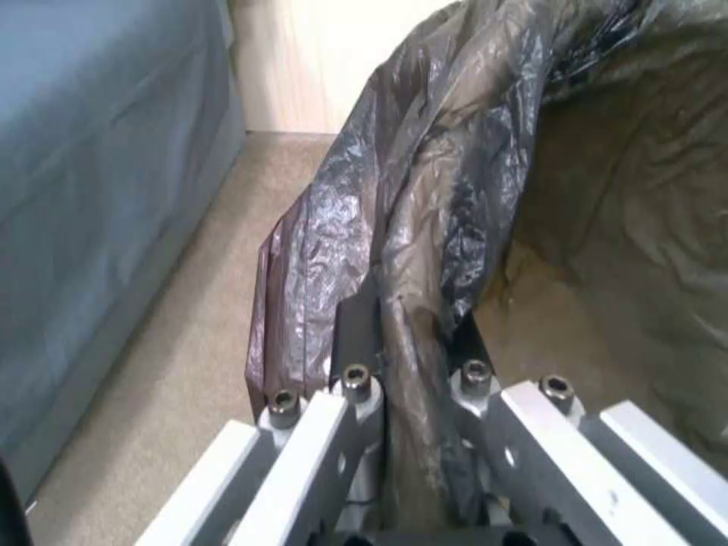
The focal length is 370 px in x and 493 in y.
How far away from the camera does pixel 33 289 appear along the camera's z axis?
0.34 meters

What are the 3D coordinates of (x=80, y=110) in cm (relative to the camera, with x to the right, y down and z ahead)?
(-29.5, -13.2, 38.3)

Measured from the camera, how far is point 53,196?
355 millimetres

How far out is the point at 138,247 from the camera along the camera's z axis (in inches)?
18.32

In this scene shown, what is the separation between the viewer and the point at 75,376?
43.7 centimetres

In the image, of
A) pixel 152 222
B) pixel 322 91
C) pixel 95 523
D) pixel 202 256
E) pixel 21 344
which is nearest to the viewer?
pixel 21 344

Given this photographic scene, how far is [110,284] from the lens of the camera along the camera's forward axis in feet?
1.39

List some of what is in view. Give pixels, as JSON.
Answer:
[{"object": "crinkly dark bag", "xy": [425, 190]}]

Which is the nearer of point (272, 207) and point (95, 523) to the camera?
point (95, 523)

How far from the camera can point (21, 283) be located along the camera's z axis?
33.0cm

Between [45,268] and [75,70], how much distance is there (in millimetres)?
160

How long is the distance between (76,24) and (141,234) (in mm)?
189

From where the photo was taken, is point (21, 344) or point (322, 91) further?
point (322, 91)

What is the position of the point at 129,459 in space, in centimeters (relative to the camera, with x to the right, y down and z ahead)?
(-27.3, 15.9, 43.0)

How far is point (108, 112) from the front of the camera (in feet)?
1.36

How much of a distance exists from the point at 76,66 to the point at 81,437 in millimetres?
321

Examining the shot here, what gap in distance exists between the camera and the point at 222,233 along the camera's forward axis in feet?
2.14

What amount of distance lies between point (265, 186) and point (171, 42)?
0.26 m
